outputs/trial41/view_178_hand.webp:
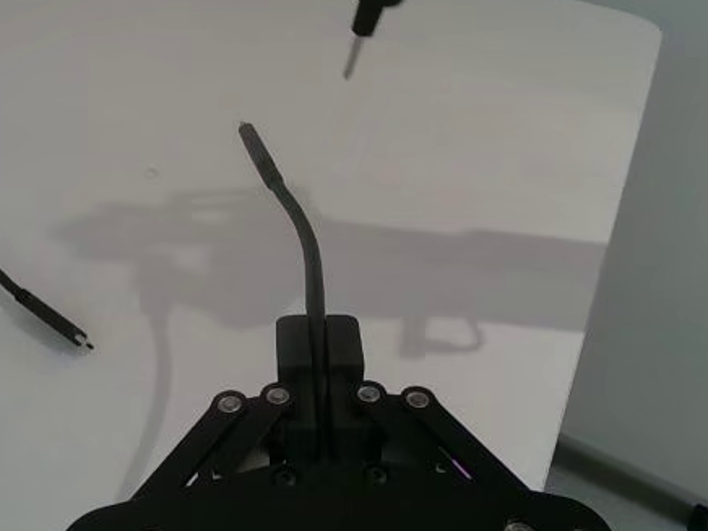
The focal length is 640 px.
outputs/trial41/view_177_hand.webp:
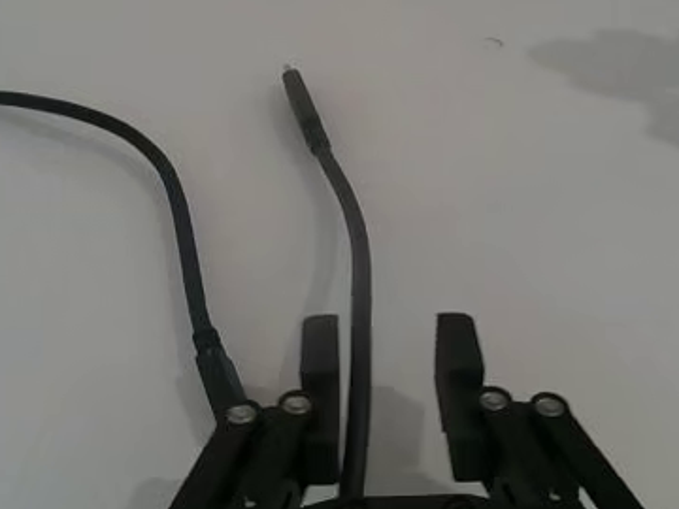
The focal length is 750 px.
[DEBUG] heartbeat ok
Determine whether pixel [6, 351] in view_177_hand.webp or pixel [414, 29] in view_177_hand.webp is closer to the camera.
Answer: Pixel [6, 351] in view_177_hand.webp.
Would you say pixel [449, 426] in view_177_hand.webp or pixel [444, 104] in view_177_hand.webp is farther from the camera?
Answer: Pixel [444, 104] in view_177_hand.webp.
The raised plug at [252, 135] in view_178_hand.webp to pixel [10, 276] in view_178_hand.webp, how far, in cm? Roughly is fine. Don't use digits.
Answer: Eighteen centimetres.
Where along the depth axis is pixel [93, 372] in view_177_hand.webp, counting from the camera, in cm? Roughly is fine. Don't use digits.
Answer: Twenty centimetres.
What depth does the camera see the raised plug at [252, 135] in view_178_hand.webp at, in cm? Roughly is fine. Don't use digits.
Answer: Forty-one centimetres.
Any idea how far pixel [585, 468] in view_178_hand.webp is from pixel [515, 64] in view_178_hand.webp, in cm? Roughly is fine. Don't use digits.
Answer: Eighty centimetres.
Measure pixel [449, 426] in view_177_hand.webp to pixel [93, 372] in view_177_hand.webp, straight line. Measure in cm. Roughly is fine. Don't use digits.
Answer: Ten centimetres.
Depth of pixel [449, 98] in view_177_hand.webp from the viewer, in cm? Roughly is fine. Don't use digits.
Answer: Twenty-seven centimetres.
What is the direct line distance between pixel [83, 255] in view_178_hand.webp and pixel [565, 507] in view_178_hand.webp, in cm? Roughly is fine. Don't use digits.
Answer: Twenty-seven centimetres.
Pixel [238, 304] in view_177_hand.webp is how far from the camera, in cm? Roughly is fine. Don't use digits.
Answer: Twenty-one centimetres.
